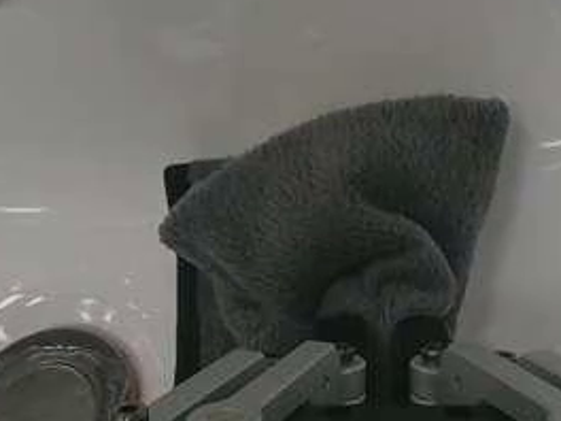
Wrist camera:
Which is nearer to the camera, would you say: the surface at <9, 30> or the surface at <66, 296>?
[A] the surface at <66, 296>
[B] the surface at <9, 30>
[B]

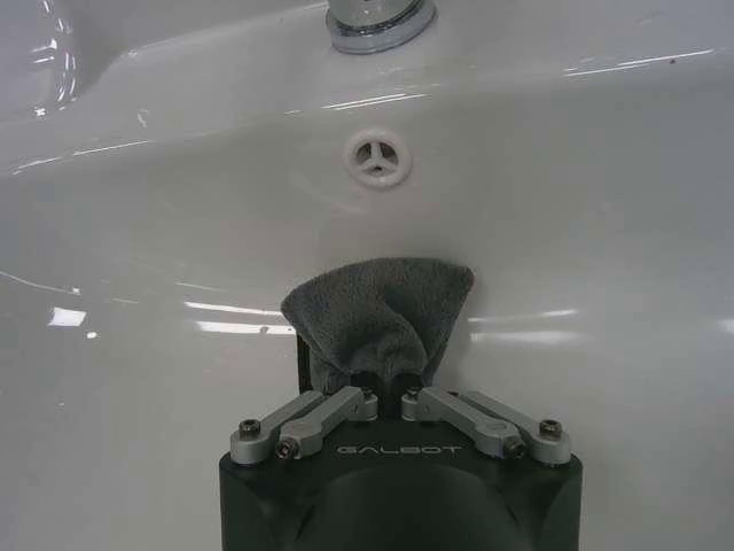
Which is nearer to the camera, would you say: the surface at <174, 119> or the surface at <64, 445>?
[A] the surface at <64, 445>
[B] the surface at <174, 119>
[B]

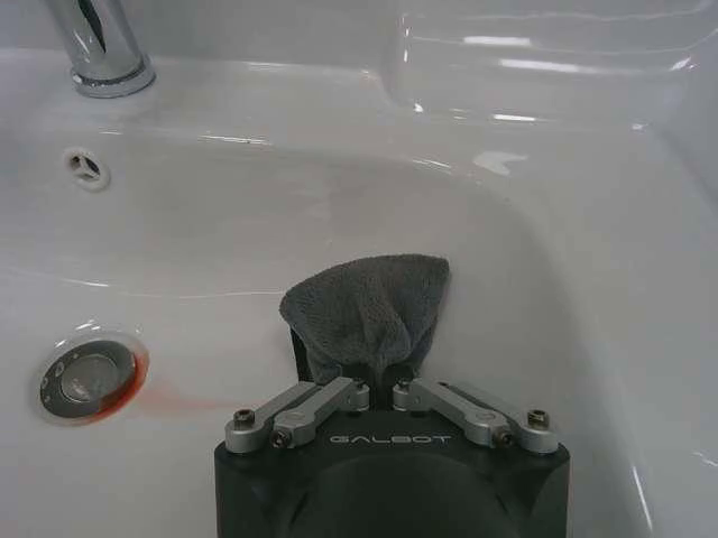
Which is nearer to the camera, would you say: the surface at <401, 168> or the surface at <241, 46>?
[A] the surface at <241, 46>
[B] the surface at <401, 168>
[B]

